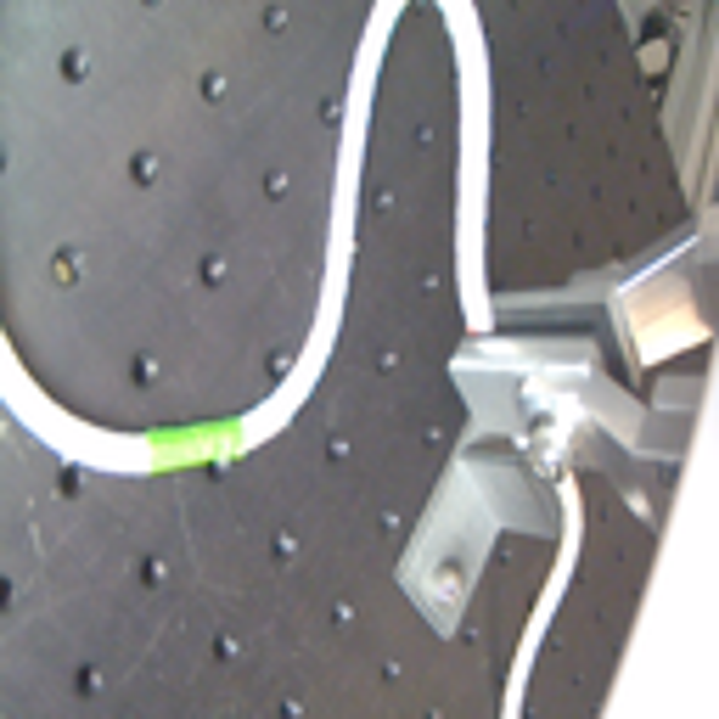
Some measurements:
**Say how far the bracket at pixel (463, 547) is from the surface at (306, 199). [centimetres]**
9.7 centimetres

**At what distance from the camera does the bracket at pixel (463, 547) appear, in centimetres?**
18.6 centimetres

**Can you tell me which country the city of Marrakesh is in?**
Morocco

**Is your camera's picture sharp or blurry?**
Somewhat blurry and low-resolution

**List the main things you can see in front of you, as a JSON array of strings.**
["thick white cable or tube", "green band", "metal bracket", "thin white cable", "dark surface with a grid of dots"]

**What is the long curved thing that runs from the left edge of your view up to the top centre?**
It is a thick white cable or tube.

